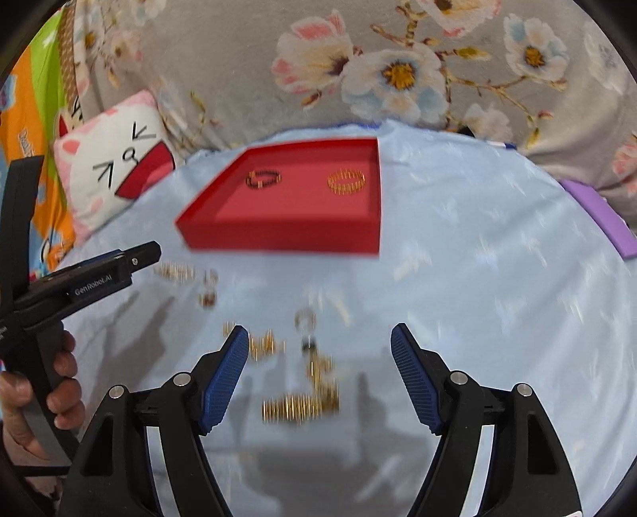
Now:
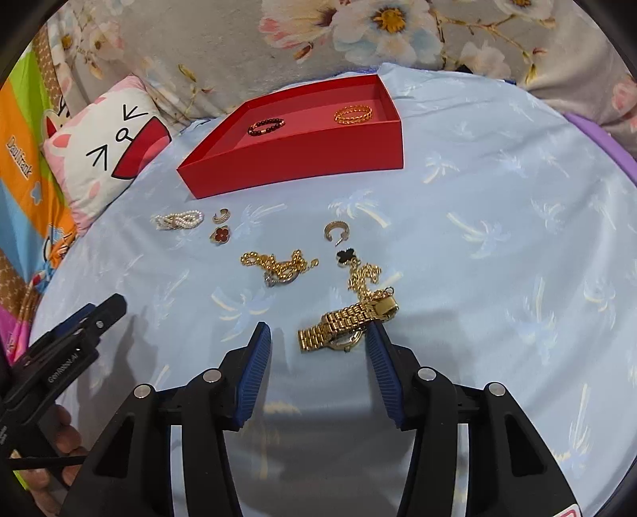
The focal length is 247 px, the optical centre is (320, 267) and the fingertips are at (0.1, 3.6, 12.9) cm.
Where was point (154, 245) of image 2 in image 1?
[148, 288]
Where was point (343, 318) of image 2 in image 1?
[297, 402]
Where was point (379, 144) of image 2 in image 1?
[358, 234]
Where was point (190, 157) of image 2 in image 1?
[187, 210]
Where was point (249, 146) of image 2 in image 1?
[241, 220]
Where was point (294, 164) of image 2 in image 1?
[279, 241]
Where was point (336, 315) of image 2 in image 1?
[292, 398]
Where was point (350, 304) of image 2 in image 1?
[305, 391]
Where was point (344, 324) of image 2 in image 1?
[297, 407]
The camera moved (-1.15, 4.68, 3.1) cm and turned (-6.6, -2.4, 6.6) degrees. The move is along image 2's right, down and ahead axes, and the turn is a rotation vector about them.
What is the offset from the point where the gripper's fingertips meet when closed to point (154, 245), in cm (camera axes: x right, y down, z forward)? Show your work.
Match in image 1: (148, 288)
Lens distortion: too large to triangulate
Depth by eye ≈ 23.3 cm
Right of the camera ≈ -18.8 cm
Down from the camera ≈ -2.5 cm
Offset = (right, down, depth) - fingertips = (-18.8, -2.5, 23.3) - (0.1, 3.6, 12.9) = (-18.9, -6.1, 10.4) cm
Between the fingers? no
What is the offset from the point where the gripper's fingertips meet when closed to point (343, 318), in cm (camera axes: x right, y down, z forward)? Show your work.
Match in image 1: (297, 402)
Lens distortion: too large to triangulate
Depth by eye ≈ 12.5 cm
Right of the camera = (x - centre x) × depth / focal length = (343 - 320) × 12.5 / 247 = 1.2 cm
Down from the camera = (y - centre y) × depth / focal length = (318 - 267) × 12.5 / 247 = 2.6 cm
Offset = (right, down, depth) - fingertips = (1.2, 2.6, 12.5) - (0.1, 3.6, 12.9) = (1.1, -1.0, -0.4) cm
Between the fingers? maybe
